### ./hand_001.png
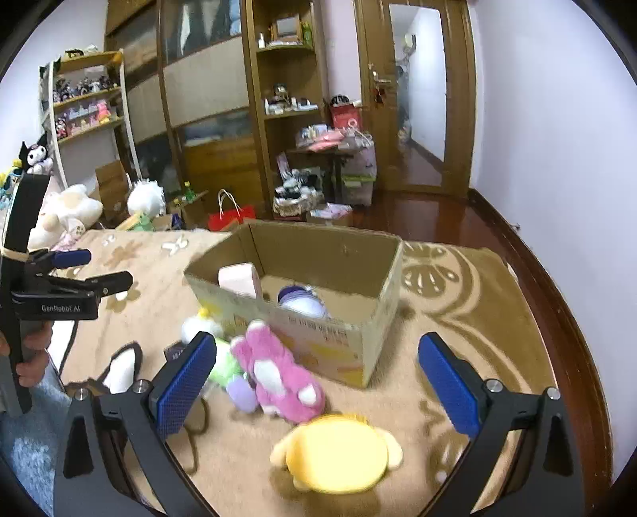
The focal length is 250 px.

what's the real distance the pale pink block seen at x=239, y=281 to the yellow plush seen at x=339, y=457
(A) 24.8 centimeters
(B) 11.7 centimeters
(A)
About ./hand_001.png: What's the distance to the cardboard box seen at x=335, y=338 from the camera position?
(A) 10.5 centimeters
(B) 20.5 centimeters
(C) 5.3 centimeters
(B)
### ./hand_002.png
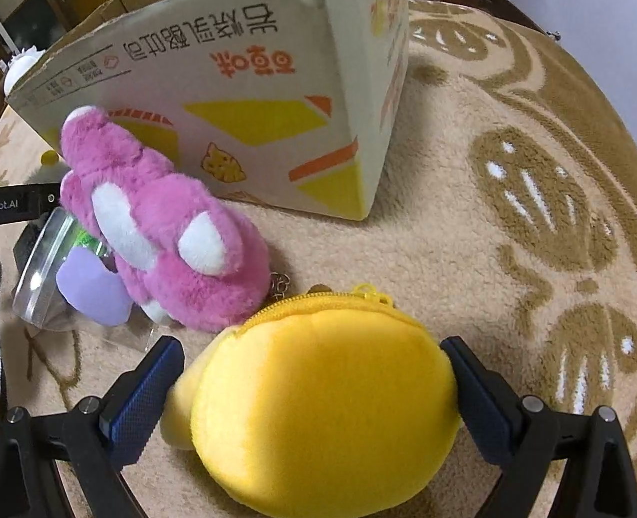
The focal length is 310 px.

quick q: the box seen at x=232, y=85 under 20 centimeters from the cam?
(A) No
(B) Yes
(B)
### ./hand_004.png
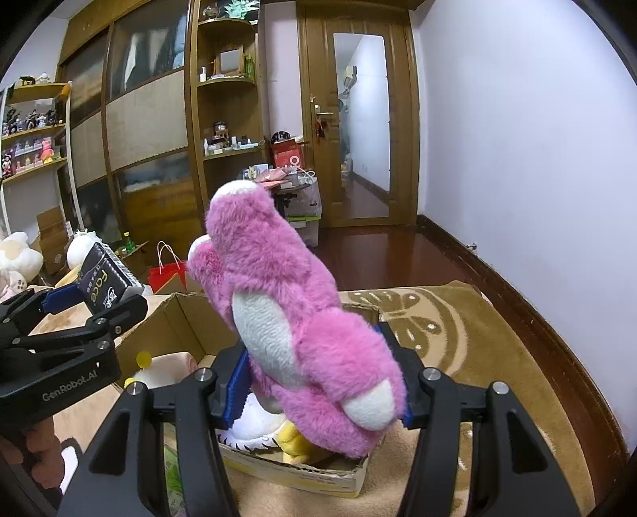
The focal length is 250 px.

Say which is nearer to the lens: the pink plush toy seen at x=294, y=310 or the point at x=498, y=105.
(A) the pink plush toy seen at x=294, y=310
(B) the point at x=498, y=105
(A)
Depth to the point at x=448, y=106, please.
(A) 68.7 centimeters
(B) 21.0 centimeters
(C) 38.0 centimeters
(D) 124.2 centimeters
(D)
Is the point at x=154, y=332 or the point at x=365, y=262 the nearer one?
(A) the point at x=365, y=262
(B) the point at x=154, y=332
(B)
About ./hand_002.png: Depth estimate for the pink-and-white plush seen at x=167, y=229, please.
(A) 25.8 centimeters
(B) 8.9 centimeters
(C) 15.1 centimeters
(B)
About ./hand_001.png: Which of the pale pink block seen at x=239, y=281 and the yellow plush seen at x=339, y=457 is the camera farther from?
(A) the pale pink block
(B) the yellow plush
(A)
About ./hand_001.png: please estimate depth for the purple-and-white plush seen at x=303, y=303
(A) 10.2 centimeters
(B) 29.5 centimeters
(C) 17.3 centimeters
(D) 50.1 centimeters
(B)
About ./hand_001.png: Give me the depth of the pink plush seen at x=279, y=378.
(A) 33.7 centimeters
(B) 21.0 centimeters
(B)
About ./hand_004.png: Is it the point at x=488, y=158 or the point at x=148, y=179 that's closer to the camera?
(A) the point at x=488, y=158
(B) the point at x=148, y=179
(A)
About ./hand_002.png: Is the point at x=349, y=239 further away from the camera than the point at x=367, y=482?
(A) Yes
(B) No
(A)
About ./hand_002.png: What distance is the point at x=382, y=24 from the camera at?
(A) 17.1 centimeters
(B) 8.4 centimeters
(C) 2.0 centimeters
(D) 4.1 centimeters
(B)
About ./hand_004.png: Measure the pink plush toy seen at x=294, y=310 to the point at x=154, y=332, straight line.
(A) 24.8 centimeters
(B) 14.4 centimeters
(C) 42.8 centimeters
(A)
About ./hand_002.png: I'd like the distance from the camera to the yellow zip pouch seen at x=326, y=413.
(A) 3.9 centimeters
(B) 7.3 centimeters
(B)
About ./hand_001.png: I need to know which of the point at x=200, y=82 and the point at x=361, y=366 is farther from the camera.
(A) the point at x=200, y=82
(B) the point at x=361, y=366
(A)
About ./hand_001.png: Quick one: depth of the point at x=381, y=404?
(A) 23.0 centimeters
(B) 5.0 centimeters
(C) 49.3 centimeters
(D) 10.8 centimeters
(A)
